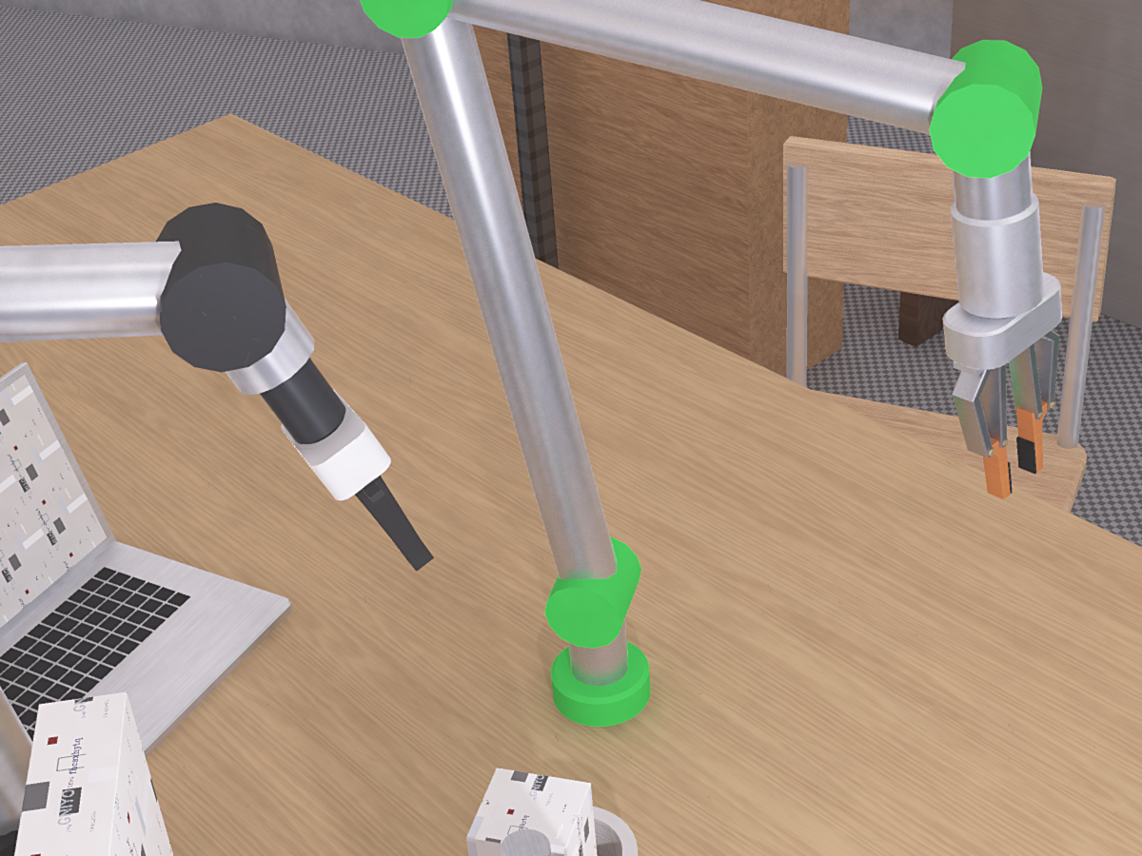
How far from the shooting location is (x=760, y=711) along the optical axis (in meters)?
1.561

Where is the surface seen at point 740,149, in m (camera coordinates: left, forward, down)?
(-0.291, 3.021, -0.476)

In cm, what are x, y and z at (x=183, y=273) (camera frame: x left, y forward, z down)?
(24.6, 112.0, -9.8)

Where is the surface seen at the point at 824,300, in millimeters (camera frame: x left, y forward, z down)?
(-480, 3342, -242)

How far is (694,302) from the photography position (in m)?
3.299

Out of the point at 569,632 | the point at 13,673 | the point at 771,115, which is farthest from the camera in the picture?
the point at 771,115

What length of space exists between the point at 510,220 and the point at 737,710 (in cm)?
51.2

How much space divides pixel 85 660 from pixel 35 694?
57mm

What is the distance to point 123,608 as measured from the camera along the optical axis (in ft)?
5.643

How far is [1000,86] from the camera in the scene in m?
1.125

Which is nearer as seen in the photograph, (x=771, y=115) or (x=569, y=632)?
(x=569, y=632)

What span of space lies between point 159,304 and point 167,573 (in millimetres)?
681

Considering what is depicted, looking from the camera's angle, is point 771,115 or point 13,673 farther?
point 771,115

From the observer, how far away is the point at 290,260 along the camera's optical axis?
2.308 metres

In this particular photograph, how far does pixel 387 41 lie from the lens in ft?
15.841

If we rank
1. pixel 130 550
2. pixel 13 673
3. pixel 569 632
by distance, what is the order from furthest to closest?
1. pixel 130 550
2. pixel 13 673
3. pixel 569 632

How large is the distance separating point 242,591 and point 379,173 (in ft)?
8.594

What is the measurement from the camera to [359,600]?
1.726 metres

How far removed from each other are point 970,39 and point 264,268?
2577 mm

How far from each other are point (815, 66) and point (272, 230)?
1.339 metres

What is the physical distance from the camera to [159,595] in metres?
1.732

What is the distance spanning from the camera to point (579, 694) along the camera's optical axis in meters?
1.544

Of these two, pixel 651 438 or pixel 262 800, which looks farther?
pixel 651 438
